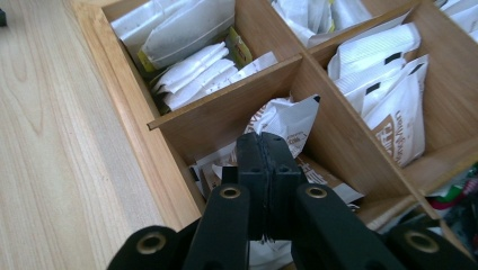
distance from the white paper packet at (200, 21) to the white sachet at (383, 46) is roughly 9cm
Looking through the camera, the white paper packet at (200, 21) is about 13cm away.
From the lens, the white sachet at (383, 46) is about 12cm away.
